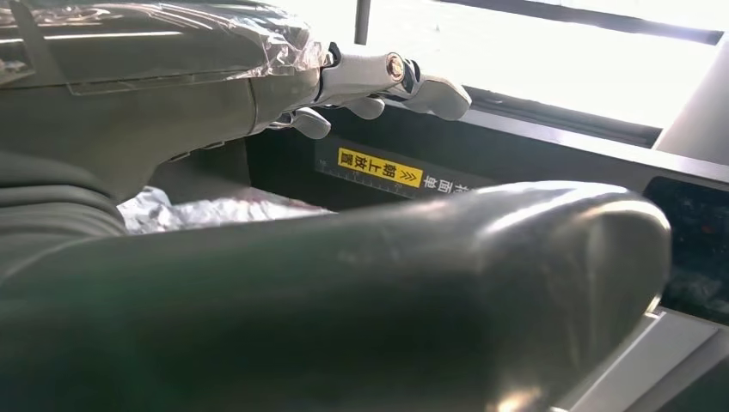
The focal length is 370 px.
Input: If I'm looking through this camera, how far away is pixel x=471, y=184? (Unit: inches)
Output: Around 15.2in
